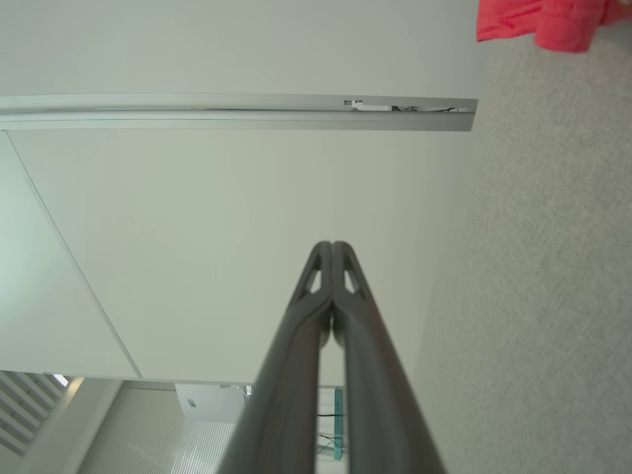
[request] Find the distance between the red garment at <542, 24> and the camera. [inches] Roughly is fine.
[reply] 5
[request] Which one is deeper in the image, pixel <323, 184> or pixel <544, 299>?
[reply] pixel <323, 184>
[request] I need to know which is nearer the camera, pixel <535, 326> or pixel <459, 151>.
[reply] pixel <535, 326>
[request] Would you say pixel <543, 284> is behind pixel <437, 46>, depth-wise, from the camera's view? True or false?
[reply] False
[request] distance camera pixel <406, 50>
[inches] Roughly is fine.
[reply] 22
